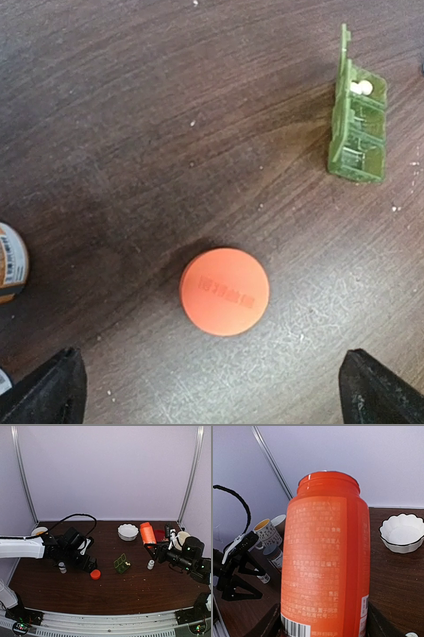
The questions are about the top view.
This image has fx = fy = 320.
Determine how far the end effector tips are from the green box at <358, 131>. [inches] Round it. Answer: ~7 inches
